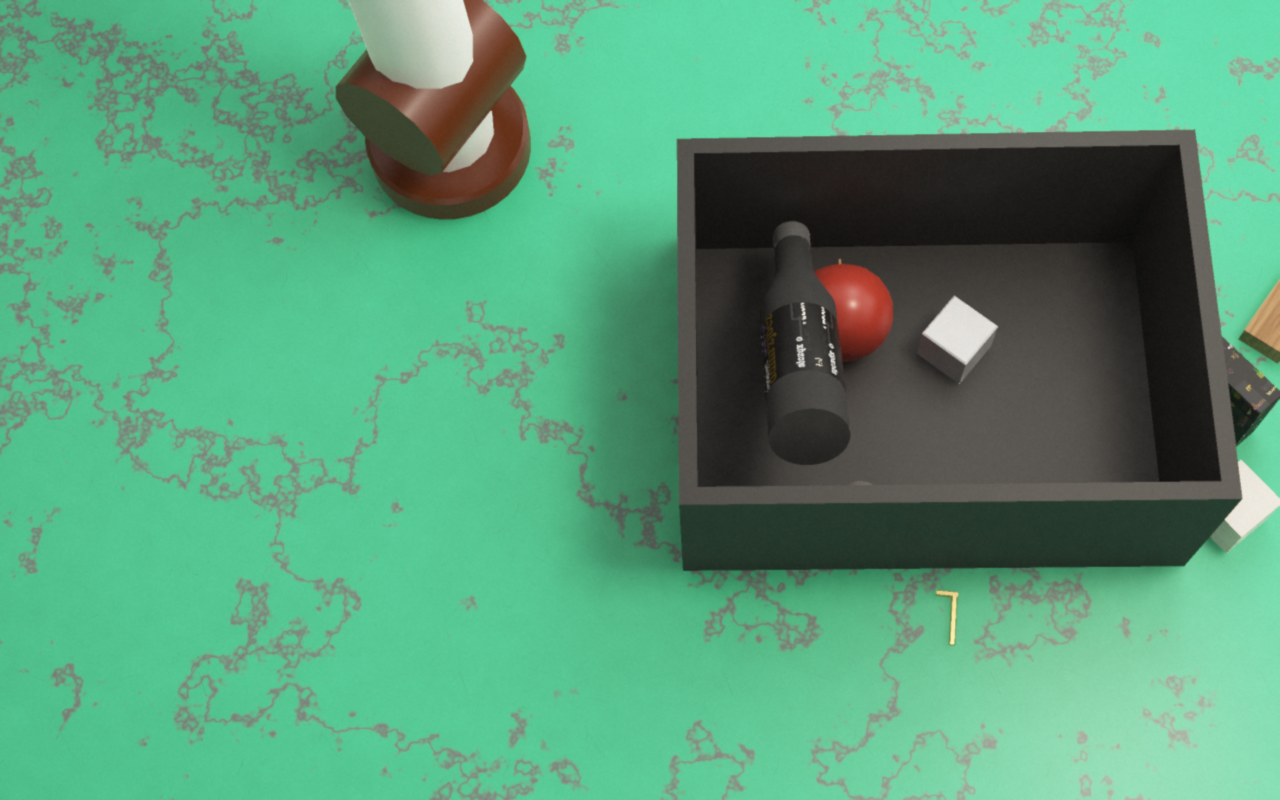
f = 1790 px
Find the depth of the hex key at x=952, y=613. Answer in m. 1.42
From where the camera sits, does the spot at pixel x=1092, y=502 lie nearer than the spot at pixel x=1010, y=288? (yes/no) Yes
I'd like the distance from the camera to the cube at x=956, y=339. Answer in m. 1.46
Estimate the distance between the camera and the bottle at x=802, y=357. Answer in m. 1.33
